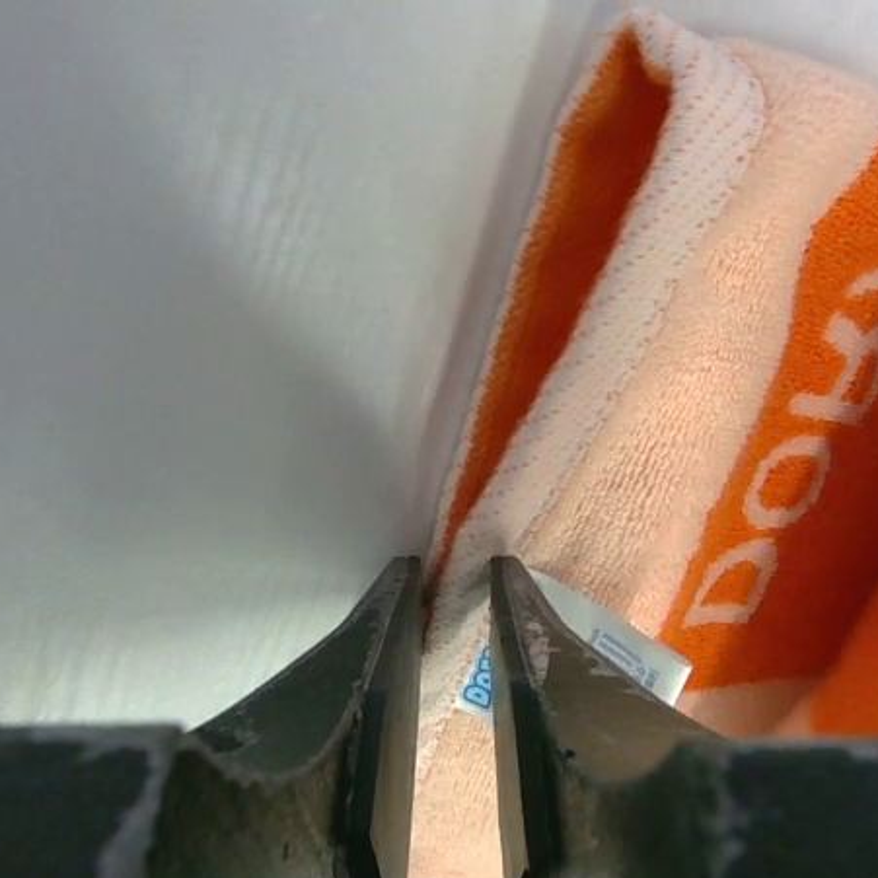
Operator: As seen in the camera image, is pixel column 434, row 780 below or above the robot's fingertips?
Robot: Below.
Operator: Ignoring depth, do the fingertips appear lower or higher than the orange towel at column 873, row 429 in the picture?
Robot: Lower.
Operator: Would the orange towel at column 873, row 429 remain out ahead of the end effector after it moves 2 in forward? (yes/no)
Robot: No.
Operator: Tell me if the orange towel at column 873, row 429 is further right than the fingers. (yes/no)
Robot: Yes.
